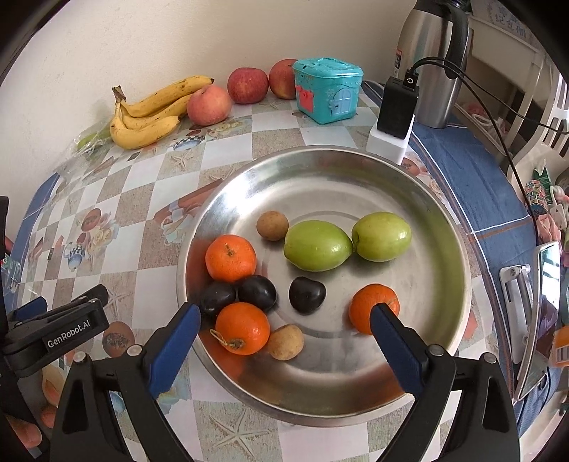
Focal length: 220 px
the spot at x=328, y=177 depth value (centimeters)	21
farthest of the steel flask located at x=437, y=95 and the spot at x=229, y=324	steel flask located at x=437, y=95
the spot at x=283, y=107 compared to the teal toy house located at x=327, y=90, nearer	teal toy house located at x=327, y=90
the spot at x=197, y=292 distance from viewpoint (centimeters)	15
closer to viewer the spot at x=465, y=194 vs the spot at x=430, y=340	spot at x=430, y=340
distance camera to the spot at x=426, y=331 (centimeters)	14
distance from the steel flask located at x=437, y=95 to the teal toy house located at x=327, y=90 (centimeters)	21
